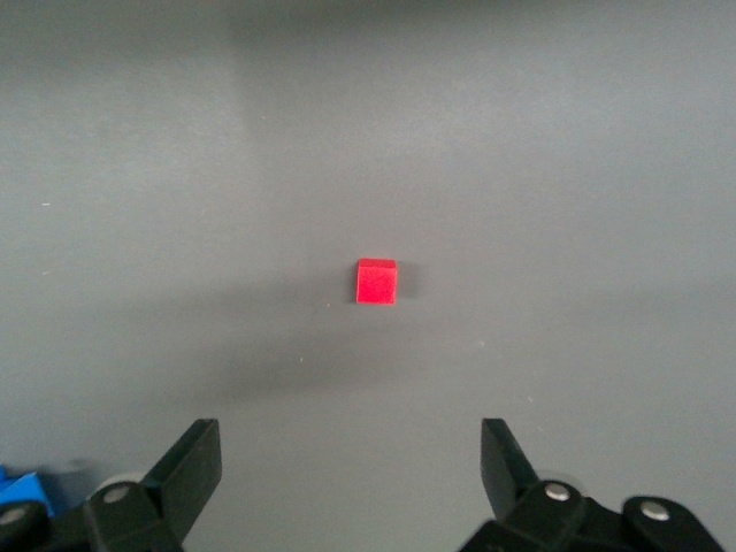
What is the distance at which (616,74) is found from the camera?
15.73 inches

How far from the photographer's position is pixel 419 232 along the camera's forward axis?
0.433 metres

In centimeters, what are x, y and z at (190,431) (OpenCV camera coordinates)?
(-5.7, 4.9, 13.9)

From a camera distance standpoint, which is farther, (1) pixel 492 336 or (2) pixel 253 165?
(1) pixel 492 336

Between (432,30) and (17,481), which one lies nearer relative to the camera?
(432,30)

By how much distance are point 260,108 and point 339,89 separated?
0.075 meters

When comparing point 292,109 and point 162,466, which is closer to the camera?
point 162,466

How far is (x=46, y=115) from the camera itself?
1.327 ft

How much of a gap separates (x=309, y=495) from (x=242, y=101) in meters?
0.421

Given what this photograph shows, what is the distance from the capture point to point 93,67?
1.297ft

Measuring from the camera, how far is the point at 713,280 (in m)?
0.445

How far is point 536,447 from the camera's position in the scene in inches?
19.28

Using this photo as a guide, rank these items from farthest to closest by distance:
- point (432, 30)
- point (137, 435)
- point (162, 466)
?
point (137, 435) → point (432, 30) → point (162, 466)

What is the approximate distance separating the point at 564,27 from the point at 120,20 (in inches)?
15.40

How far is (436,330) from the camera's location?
45.6 cm

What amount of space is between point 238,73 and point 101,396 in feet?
1.184

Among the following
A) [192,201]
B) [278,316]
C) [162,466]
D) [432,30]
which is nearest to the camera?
[162,466]

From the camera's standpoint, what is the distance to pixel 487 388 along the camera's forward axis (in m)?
0.472

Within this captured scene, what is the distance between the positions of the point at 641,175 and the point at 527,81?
0.468 ft

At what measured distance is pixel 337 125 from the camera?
409mm

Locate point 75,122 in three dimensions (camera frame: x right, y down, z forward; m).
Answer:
(-0.272, -0.143, 0.406)

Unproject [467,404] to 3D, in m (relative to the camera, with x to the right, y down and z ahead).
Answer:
(0.103, 0.136, 0.476)

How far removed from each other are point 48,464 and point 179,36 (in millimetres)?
472
